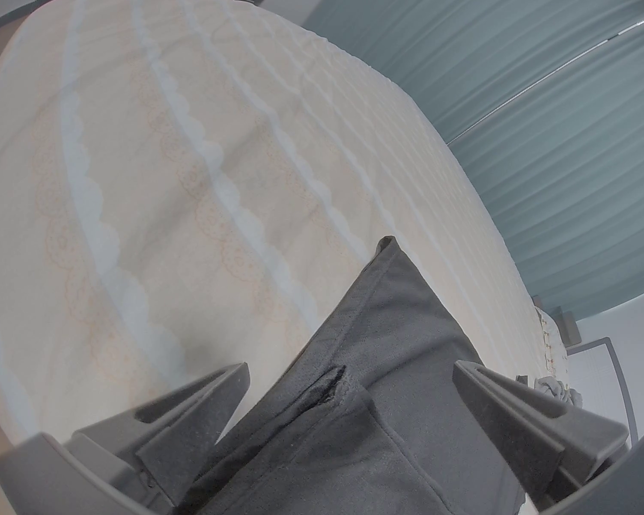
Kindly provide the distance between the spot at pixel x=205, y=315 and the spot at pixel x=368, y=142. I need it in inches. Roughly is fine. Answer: around 12 inches
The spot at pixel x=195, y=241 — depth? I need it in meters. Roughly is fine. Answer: around 0.11 meters
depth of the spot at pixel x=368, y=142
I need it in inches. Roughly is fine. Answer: around 12 inches
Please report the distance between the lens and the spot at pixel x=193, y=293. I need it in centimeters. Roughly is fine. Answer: around 10 centimeters
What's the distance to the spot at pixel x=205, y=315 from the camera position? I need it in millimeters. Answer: around 103 millimeters
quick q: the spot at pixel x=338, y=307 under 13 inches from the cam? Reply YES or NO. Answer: YES
